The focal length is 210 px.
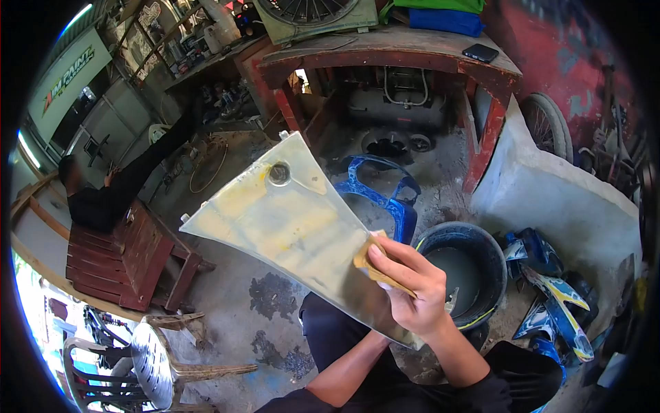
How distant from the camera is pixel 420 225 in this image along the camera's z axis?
2.834ft

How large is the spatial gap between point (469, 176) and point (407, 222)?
354mm

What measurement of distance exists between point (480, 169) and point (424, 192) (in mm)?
309

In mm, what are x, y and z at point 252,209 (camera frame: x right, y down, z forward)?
(-56, -2, 141)

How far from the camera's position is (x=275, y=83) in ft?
2.015

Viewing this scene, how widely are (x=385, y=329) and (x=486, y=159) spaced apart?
0.685 m

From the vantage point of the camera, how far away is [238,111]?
108.9cm

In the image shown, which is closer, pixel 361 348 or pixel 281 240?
pixel 281 240

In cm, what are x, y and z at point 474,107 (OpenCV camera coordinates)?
(68.0, -51.1, 75.7)

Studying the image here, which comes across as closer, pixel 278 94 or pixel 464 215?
pixel 278 94

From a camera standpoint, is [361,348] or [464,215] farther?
[464,215]

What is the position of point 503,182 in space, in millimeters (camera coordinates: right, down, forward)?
(510, -93, 482)

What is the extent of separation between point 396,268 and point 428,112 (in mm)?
902

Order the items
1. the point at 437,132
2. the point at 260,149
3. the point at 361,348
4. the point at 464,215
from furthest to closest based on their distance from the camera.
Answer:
1. the point at 260,149
2. the point at 437,132
3. the point at 464,215
4. the point at 361,348

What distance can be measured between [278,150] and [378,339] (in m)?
0.305

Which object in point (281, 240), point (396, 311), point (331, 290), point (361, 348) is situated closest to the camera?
point (281, 240)

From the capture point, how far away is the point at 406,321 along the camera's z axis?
0.201m

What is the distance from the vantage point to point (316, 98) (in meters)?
1.069

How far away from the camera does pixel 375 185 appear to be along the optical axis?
3.379ft

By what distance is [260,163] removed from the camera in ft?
0.453

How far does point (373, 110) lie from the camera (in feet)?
3.088

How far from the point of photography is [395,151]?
1.041m

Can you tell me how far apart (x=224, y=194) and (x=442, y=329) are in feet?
0.908
